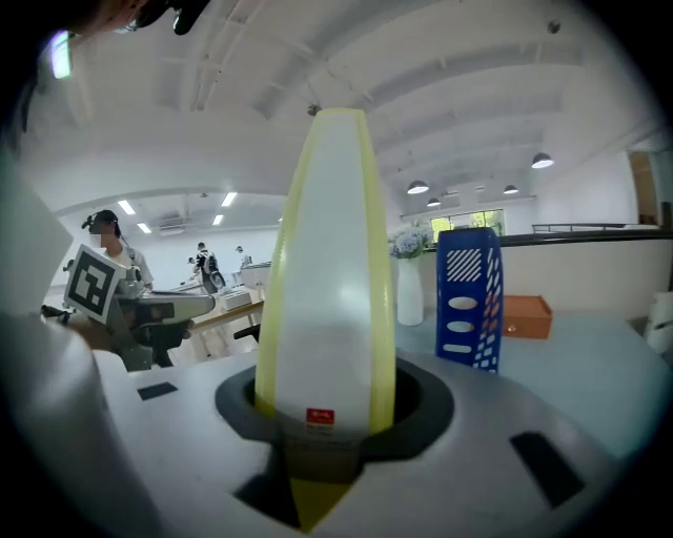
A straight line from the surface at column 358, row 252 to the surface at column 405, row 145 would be 4.753 m long.
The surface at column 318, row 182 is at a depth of 0.075 m.
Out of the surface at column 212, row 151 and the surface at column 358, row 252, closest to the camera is the surface at column 358, row 252.
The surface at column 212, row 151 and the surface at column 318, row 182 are 2.806 m apart.
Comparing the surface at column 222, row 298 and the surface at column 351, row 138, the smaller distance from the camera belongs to the surface at column 351, row 138.
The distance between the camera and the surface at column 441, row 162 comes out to 3.617 m.
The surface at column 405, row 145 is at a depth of 3.286 m.
